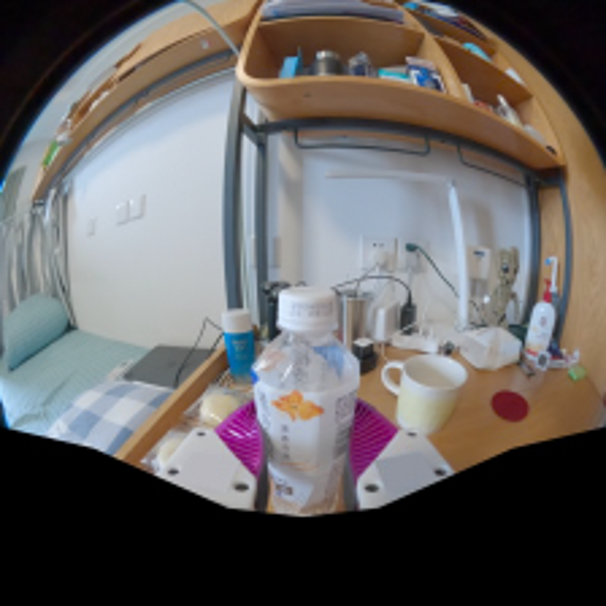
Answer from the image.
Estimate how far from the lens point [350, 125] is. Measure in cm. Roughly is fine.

I'd say 50 cm.

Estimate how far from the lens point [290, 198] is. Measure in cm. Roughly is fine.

I'd say 62 cm.

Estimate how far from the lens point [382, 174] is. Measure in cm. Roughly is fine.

I'd say 56 cm.

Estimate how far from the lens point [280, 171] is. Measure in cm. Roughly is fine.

I'd say 61 cm.

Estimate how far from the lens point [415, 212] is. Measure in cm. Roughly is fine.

I'd say 56 cm.

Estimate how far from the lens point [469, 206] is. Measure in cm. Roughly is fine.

I'd say 52 cm.

